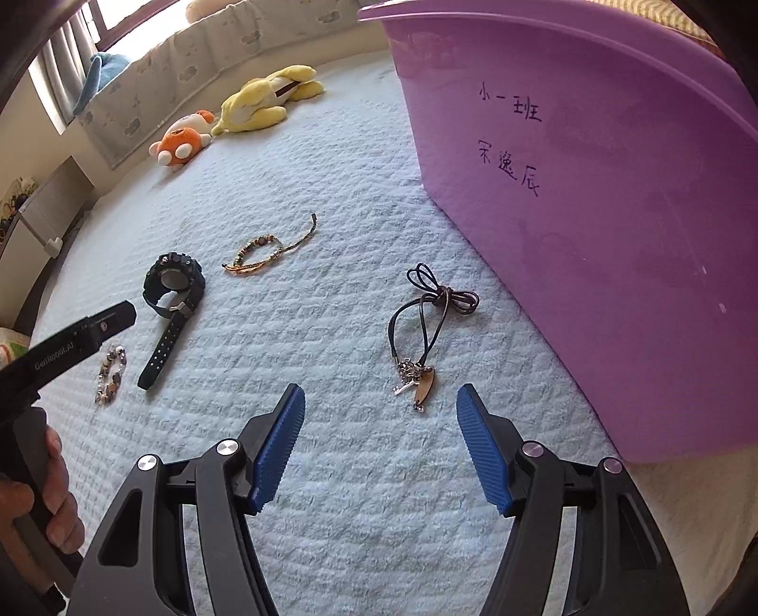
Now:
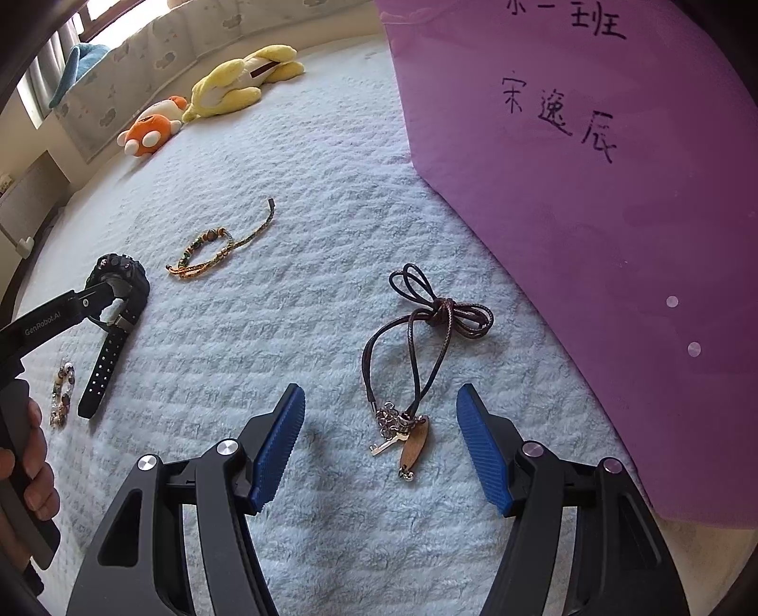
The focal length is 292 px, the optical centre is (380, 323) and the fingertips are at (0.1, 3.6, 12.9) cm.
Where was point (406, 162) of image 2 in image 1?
[418, 184]
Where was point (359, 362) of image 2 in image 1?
[386, 331]
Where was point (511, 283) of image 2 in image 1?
[495, 277]
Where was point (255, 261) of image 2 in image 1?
[303, 261]
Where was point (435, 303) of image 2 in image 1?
[438, 290]
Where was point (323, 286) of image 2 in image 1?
[358, 280]
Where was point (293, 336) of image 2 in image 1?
[337, 315]
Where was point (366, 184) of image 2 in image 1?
[388, 204]
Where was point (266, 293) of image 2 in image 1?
[314, 285]
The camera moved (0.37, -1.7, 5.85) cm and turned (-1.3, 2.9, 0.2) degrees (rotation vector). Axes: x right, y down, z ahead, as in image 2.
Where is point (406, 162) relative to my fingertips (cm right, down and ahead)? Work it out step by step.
Match in image 1: (418, 184)
Lens distortion: too large to triangulate
Estimated depth ~ 20.5 cm
Right of the camera ~ 2.0 cm
Down from the camera ~ -12.7 cm
Offset = (right, down, depth) - fingertips = (2.0, -12.7, 20.5) - (0.1, 3.6, 12.9) = (1.9, -16.3, 7.6) cm
If I closed now, would that point be between the fingertips? no
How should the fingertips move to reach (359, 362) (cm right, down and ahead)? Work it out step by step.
Match in image 1: (386, 331)
Lens distortion: small
With the camera's turn undone = (386, 331) rotated by (1.3, -2.9, -0.2) degrees = (371, 324)
Shift in y = 324 - 362 = -38 px
Pixels from centre = 324 - 323 = 1 px
Depth = (focal length * move down - pixels from centre * move ahead) / shift = (292 * (-1.7) - 1 * 5.85) / (-38) = (-496.4 - 5.85) / (-38) = -502.25 / (-38) = 13.2 cm
Right of the camera = (x - centre x) * depth / focal length = (359 - 380) * 13.2 / 292 = -0.9 cm
Down from the camera = (y - centre y) * depth / focal length = (362 - 323) * 13.2 / 292 = 1.8 cm
Offset = (right, down, depth) - fingertips = (-0.9, 1.8, 13.2) - (0.1, 3.6, 12.9) = (-1.0, -1.8, 0.3) cm
If I closed now, would that point be between the fingertips? maybe
